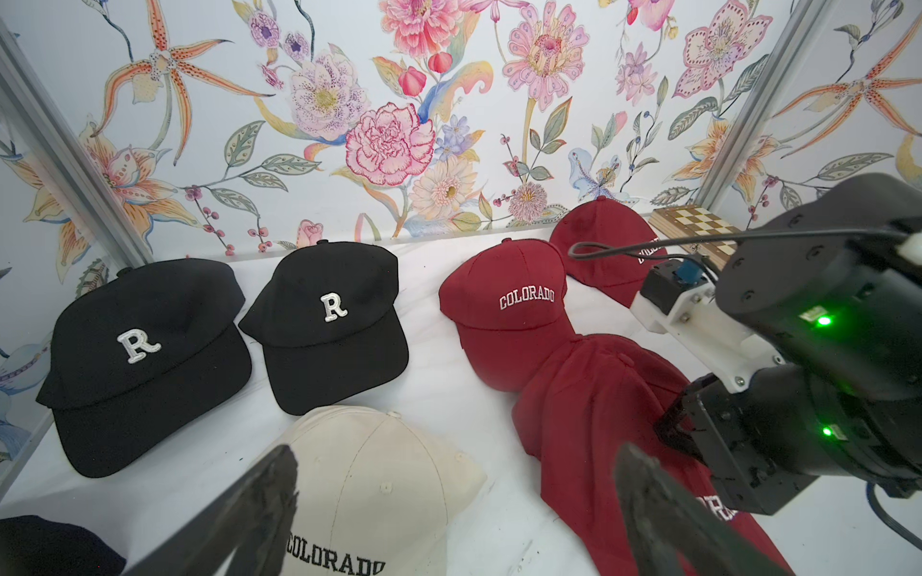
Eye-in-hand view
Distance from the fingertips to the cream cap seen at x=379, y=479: 6.7 in.
